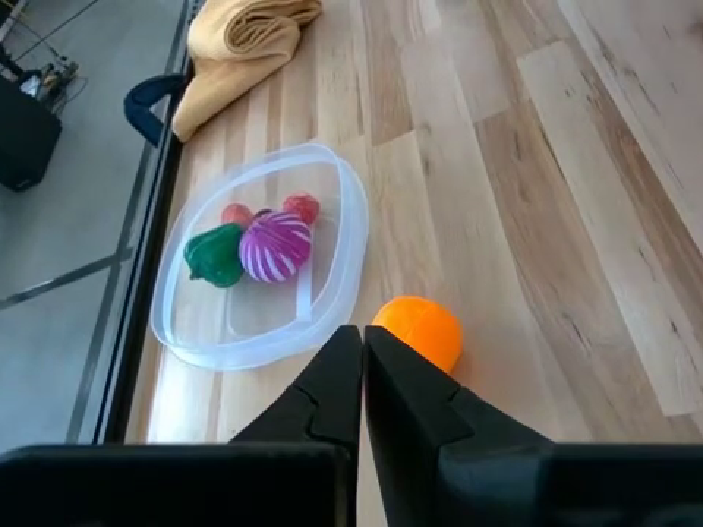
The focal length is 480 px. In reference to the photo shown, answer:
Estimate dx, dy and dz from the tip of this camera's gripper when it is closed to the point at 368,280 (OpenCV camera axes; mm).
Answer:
(7, -8, 222)

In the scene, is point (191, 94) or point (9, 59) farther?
point (9, 59)

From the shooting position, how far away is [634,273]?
257 mm

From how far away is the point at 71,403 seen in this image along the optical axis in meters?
1.80

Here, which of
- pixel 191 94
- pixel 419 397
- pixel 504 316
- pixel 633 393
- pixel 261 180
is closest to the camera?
pixel 419 397

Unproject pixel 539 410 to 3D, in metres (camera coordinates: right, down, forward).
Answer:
(0.095, 0.075, 0.245)

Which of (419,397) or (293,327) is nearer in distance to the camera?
(419,397)

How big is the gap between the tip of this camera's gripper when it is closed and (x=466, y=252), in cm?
21.1

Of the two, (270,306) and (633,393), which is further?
(270,306)

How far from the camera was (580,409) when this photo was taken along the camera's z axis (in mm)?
238

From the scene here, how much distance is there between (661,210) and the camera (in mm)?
266

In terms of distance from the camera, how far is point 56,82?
343.7cm

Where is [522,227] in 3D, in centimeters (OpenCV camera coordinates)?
(10.5, -2.2, 29.8)

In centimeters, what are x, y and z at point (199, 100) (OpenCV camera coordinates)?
(-17.5, -18.8, 53.8)

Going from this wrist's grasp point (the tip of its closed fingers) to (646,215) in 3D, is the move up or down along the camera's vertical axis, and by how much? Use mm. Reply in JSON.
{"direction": "up", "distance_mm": 46}

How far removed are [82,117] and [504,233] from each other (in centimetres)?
358.6

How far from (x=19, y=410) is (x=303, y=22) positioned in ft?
7.03

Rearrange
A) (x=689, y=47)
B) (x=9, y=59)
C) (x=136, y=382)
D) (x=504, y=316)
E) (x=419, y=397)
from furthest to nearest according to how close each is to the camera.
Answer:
(x=9, y=59) → (x=136, y=382) → (x=689, y=47) → (x=504, y=316) → (x=419, y=397)

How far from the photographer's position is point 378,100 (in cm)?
41.7

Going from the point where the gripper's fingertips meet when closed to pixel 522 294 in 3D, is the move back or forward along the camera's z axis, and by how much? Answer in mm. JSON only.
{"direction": "forward", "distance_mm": 169}

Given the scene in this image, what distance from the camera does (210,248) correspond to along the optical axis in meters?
0.35

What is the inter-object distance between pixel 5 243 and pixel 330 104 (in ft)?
10.31

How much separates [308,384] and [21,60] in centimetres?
461.8

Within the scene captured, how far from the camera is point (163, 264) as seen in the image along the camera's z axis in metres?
0.43

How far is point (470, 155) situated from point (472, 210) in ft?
0.15

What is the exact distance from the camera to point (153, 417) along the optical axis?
0.36 m

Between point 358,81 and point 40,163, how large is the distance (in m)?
3.26
